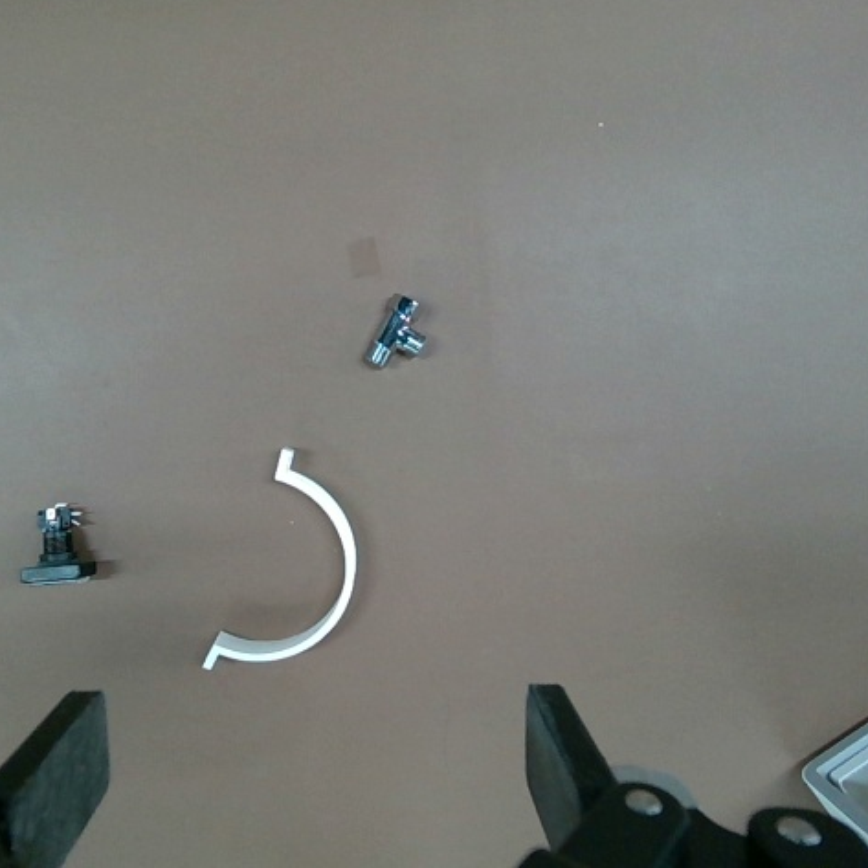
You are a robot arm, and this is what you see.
Prompt: Quick sanity check: is the metal fitting near (399, 336) closer than 18 cm to the end effector tips?
Options: Yes | No
Response: No

